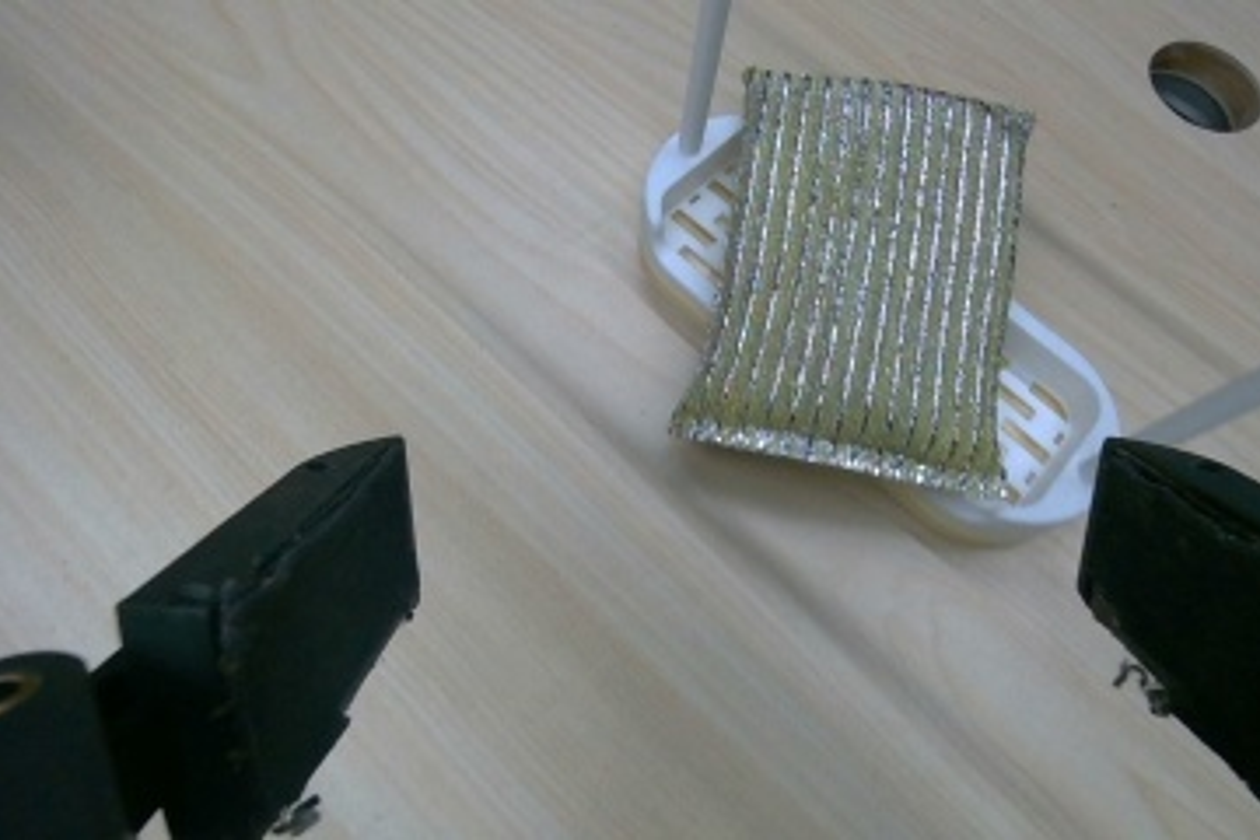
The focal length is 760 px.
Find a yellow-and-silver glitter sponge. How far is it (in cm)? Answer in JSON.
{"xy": [845, 379], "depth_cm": 21.5}
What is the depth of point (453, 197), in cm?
26.1
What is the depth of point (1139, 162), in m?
0.299
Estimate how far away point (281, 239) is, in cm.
24.8
